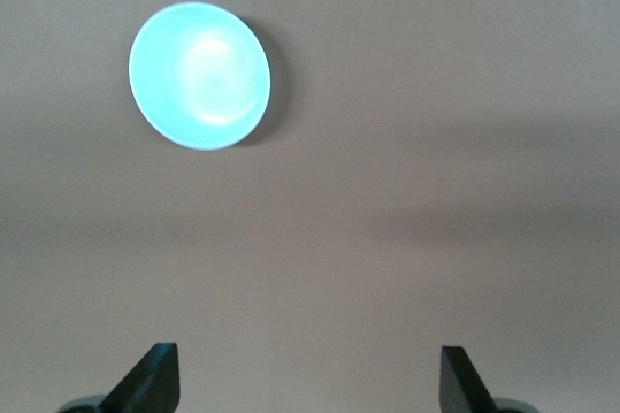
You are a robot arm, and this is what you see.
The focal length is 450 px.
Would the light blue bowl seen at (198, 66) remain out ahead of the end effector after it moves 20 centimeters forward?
yep
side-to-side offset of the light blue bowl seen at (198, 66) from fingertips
Approximately 11.9 centimeters to the left.
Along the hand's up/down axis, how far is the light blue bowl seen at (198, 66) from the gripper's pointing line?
Target offset 14.7 centimeters up.
